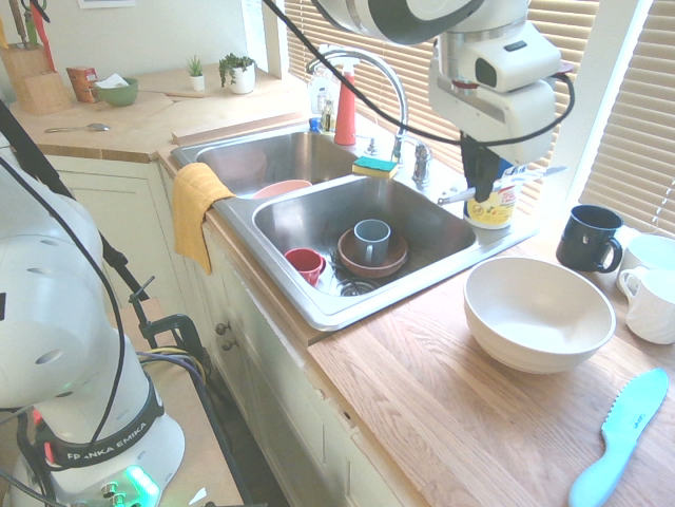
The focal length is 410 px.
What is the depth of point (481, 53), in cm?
39.3
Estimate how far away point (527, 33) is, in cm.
39.6
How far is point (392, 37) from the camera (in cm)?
36.0
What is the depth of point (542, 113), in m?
0.393
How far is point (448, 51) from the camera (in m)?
0.423
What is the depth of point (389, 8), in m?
0.338
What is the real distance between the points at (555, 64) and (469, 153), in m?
0.157
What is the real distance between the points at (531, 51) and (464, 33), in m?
0.064
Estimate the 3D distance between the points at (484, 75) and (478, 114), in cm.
6.7
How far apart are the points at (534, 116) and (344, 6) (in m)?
0.207
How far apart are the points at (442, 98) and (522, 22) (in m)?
0.140
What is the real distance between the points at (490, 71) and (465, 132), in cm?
13.2
